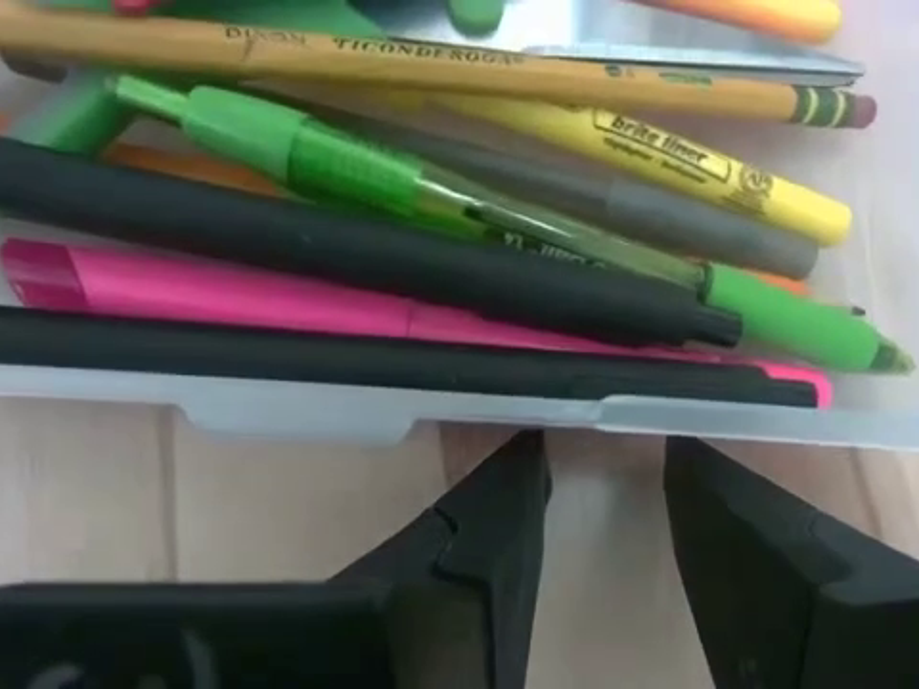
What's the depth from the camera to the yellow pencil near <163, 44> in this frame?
Estimated at 92 millimetres.
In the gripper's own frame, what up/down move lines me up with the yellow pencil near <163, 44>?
The up/down offset of the yellow pencil near <163, 44> from the tool axis, in the gripper's own frame, is 66 millimetres up.
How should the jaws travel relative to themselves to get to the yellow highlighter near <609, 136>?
Shift 0 millimetres right, 52 millimetres up and 17 millimetres forward.
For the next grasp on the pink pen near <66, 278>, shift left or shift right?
Left, judging by the image.
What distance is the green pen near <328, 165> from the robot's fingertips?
Looks like 65 millimetres.
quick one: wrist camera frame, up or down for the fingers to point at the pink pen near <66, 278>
Head up to aim at the pink pen near <66, 278>.
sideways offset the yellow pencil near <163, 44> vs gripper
Maybe 67 millimetres left.
